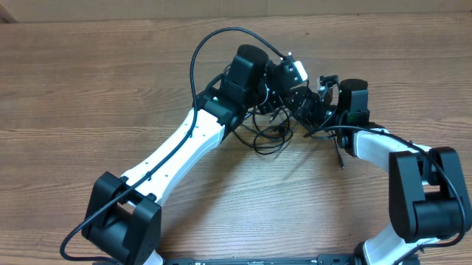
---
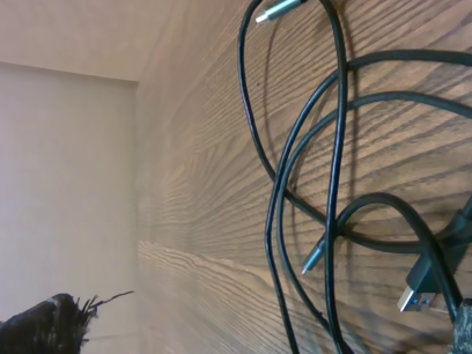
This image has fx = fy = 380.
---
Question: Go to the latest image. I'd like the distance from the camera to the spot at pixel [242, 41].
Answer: It's about 315 millimetres away.

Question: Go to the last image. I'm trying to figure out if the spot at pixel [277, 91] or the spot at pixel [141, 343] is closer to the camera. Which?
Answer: The spot at pixel [277, 91], it seems.

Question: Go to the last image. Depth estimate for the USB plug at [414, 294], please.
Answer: Looks like 149 millimetres.

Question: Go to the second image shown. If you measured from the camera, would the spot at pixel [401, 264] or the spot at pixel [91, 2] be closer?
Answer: The spot at pixel [401, 264] is closest.

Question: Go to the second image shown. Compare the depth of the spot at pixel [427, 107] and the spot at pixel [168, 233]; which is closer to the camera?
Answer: The spot at pixel [427, 107], it seems.

